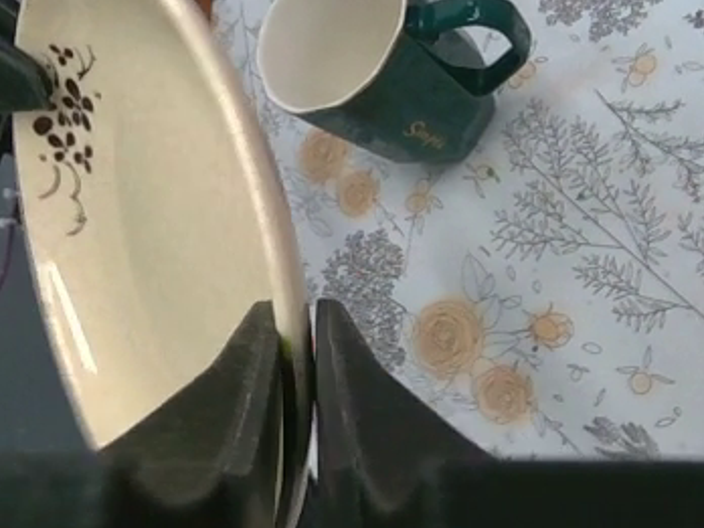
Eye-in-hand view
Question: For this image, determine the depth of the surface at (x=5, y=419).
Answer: approx. 63 cm

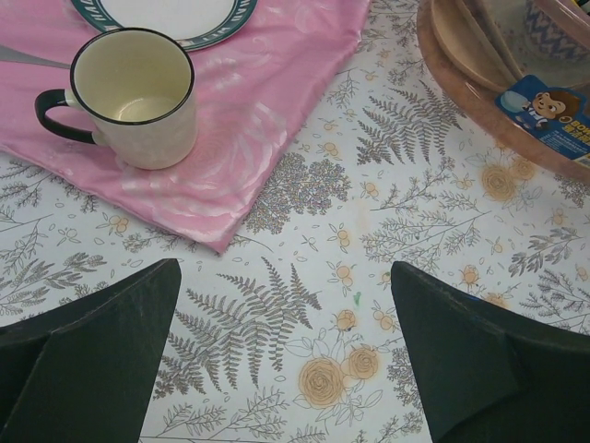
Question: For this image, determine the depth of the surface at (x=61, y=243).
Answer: approx. 31 cm

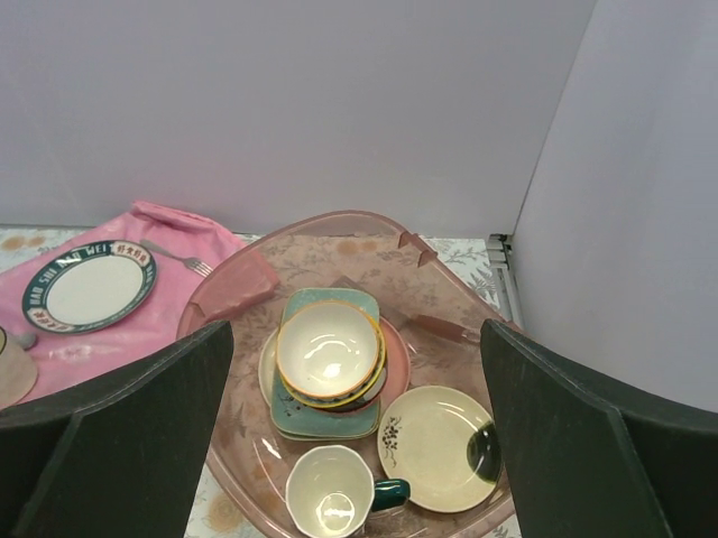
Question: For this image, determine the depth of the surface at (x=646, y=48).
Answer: approx. 43 cm

